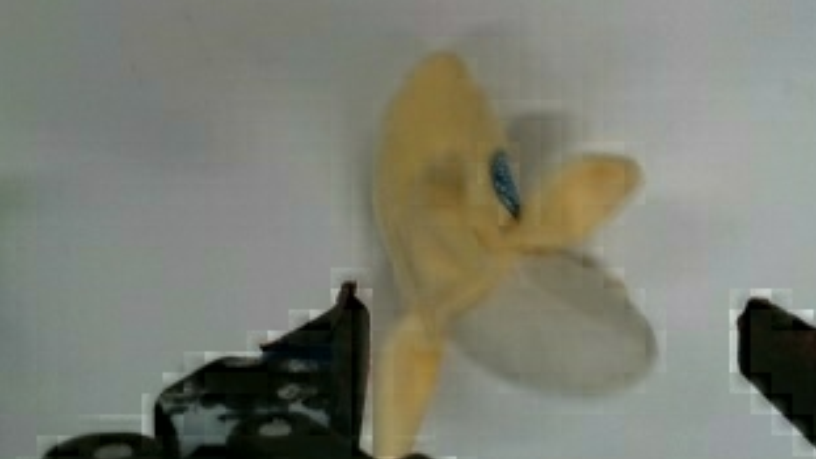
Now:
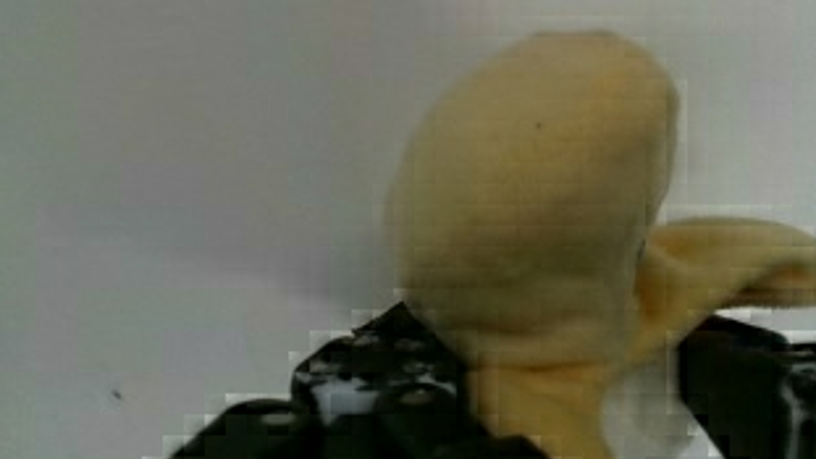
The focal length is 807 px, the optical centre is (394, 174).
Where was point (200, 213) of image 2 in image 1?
[311, 183]
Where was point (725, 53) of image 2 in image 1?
[641, 48]
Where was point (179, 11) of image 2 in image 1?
[284, 53]
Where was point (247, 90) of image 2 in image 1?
[334, 101]
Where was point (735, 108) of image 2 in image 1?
[651, 83]
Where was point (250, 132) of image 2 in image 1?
[338, 128]
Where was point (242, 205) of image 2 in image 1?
[338, 176]
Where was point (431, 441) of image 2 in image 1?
on the gripper
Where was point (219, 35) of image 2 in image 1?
[311, 67]
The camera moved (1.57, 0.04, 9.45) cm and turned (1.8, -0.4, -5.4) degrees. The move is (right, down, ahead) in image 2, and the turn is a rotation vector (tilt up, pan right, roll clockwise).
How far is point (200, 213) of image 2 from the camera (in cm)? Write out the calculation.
In image 1: (311, 183)
Lens distortion: small
Without the rotation = (311, 183) rotated by (-1.8, 0.4, 5.4) degrees = (315, 201)
Shift in x = 315 − 200 = 115 px
Pixels from centre = 315 − 394 = -79 px
Depth = (focal length × move right − pixels from centre × move ahead) / shift = (807 × 1.57 − (-79) × 9.45) / 115 = (1266.99 − (-746.55)) / 115 = 2013.54 / 115 = 17.5 cm
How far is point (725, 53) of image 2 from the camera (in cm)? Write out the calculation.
In image 1: (641, 48)
Lens distortion: small
Without the rotation = (641, 48) rotated by (-1.8, 0.4, 5.4) degrees = (656, 98)
Shift in x = 656 − 725 = -69 px
Pixels from centre = 656 − 394 = 262 px
Depth = (focal length × move right − pixels from centre × move ahead) / shift = (807 × 1.57 − 262 × 9.45) / (-69) = (1266.99 − 2475.9) / (-69) = -1208.91 / (-69) = 17.5 cm
